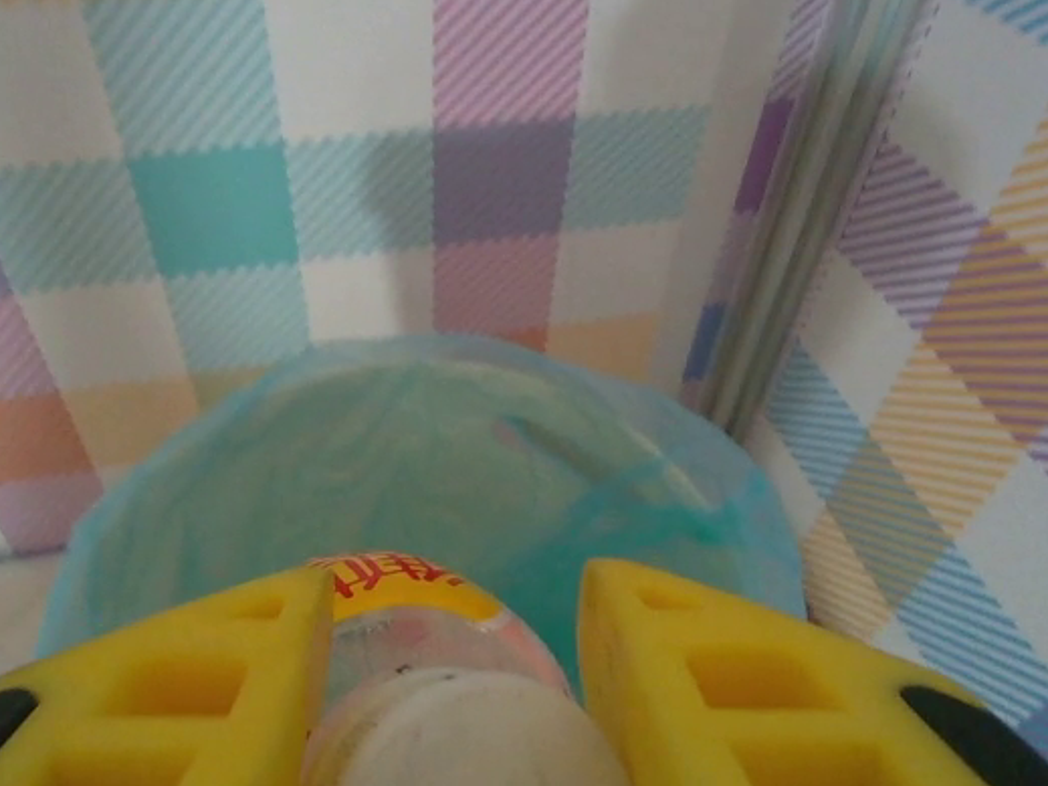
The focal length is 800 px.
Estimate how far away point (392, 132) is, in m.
0.47
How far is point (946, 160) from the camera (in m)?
0.44
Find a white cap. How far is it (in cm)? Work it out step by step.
Location: (433, 728)
Edge pixels: (332, 728), (596, 728)
Apparent size = 596 - 332 = 264 px
True size ≈ 2.8 cm
Depth = focal length · true size / apparent size = 800 · 2.8 / 264 = 8.5 cm
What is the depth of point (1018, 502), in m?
0.42
